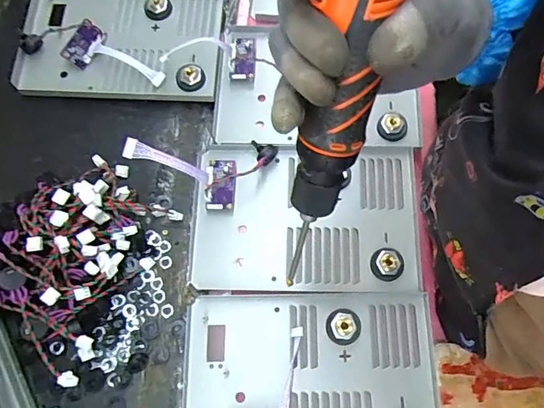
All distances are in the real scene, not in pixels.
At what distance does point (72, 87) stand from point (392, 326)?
488mm

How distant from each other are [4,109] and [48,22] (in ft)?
0.451

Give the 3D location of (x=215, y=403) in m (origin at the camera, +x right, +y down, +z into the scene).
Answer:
(-0.060, 0.209, 0.480)

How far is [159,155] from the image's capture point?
0.496 metres

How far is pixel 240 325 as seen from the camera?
509 millimetres

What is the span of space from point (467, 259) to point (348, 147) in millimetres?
150

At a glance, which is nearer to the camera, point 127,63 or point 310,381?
point 310,381

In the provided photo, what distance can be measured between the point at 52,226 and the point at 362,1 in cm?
38.8

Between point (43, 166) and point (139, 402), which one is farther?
point (43, 166)

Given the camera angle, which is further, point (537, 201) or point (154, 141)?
point (154, 141)

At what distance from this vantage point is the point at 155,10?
620mm

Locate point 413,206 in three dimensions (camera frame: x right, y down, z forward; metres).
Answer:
(0.172, 0.004, 0.543)

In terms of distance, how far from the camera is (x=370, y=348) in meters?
0.493

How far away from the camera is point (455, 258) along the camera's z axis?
0.351m

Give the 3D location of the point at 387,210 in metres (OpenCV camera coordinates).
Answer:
(0.140, 0.008, 0.546)

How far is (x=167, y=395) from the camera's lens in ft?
1.616

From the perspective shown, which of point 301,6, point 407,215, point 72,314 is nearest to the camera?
point 301,6

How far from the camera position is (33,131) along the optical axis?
0.574 metres

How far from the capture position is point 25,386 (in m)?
0.486

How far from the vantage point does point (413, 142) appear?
0.558 m

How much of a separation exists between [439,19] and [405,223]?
0.354 m

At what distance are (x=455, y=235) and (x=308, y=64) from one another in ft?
0.643

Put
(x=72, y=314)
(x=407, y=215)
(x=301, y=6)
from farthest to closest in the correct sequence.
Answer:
(x=407, y=215) > (x=72, y=314) > (x=301, y=6)
